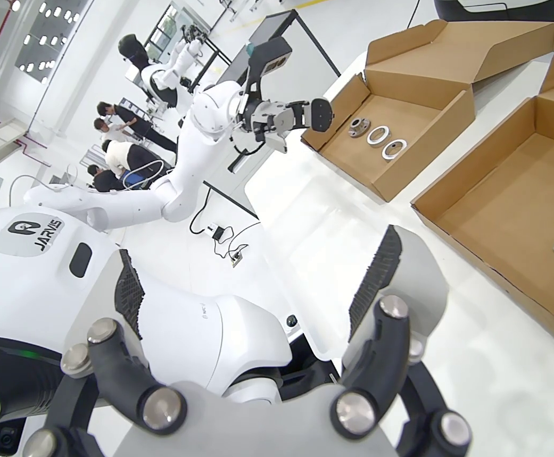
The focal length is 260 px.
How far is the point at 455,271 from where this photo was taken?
0.37 meters

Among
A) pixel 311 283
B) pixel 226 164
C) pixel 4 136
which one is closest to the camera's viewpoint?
pixel 311 283

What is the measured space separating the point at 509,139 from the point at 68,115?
6868 millimetres

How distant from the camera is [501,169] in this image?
0.39 meters

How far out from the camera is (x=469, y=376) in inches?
11.99

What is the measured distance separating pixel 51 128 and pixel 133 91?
1891mm

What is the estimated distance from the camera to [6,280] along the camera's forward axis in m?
0.25

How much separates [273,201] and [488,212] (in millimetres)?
526

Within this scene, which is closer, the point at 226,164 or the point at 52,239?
the point at 52,239

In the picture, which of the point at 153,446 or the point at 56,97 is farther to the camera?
the point at 56,97

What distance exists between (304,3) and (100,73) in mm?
3981

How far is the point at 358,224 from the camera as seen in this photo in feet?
1.72

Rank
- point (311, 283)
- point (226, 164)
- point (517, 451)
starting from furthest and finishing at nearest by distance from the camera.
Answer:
1. point (226, 164)
2. point (311, 283)
3. point (517, 451)

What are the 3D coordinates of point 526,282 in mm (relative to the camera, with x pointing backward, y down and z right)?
(-306, 65, 304)

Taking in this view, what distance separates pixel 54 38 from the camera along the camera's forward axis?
4310 mm

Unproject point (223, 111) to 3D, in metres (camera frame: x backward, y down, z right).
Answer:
(-0.501, -0.228, -0.109)

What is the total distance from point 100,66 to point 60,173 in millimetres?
2444

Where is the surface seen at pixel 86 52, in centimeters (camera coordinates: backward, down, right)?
(-451.8, -332.6, -360.4)

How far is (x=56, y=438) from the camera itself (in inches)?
2.05

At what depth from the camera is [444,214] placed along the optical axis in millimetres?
415

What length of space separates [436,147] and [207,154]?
1.506 feet

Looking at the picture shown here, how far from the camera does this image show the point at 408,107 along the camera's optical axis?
0.58 m

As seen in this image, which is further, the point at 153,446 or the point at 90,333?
the point at 90,333
